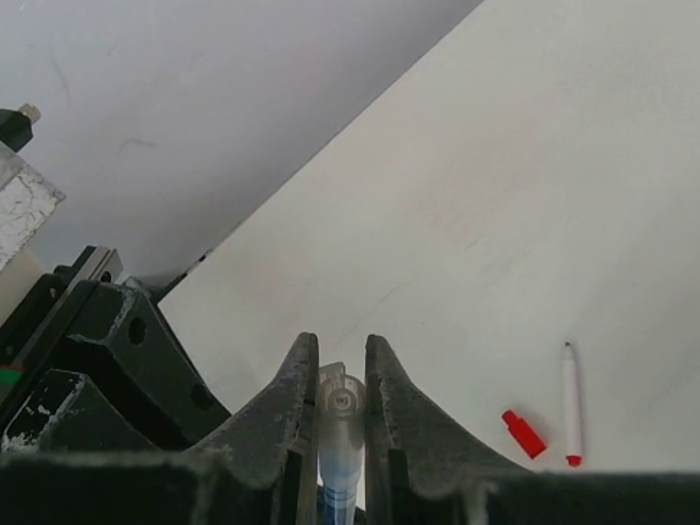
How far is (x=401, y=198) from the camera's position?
1.811ft

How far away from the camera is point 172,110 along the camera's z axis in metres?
0.609

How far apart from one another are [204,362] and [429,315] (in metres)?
0.230

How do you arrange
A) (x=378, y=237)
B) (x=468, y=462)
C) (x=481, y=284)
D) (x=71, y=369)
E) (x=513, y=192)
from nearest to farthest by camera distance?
(x=468, y=462)
(x=71, y=369)
(x=481, y=284)
(x=513, y=192)
(x=378, y=237)

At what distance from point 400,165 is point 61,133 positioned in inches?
13.36

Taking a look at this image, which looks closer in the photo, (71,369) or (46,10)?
(71,369)

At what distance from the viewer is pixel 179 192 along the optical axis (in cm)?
65.9

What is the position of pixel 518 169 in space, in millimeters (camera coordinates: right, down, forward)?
(152, -84, 508)

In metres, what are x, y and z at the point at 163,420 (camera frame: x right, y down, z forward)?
(-0.052, 0.044, 0.155)

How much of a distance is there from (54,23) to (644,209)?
531 mm

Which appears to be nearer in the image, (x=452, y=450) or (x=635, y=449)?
(x=452, y=450)

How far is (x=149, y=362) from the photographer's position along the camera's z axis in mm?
153

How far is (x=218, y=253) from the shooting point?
24.81 inches

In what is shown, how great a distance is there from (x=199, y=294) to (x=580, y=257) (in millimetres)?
381

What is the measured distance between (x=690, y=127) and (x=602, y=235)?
121 millimetres

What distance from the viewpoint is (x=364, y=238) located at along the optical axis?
1.786ft

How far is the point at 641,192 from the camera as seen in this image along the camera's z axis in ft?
1.444

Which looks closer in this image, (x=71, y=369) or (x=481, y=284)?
(x=71, y=369)

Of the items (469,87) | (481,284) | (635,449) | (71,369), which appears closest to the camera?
(71,369)

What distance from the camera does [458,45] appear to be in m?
0.650

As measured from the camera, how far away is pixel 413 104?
2.053 ft

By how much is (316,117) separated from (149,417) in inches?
23.62

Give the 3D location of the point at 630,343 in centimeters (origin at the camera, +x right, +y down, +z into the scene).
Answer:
(19.0, 5.5, 37.9)
